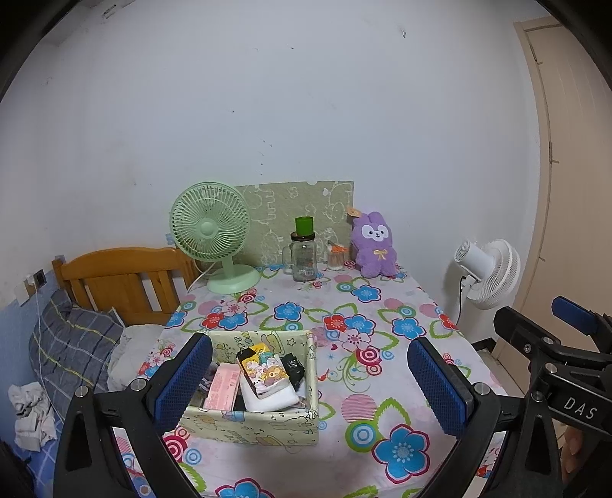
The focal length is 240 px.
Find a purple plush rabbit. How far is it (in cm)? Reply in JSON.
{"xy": [373, 245], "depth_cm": 70.4}
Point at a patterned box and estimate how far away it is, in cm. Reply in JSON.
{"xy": [252, 423], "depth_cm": 22.5}
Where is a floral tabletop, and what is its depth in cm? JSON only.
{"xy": [383, 306], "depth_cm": 56.8}
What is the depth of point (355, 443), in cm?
26.0
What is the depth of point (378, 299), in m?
0.597
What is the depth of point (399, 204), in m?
0.778
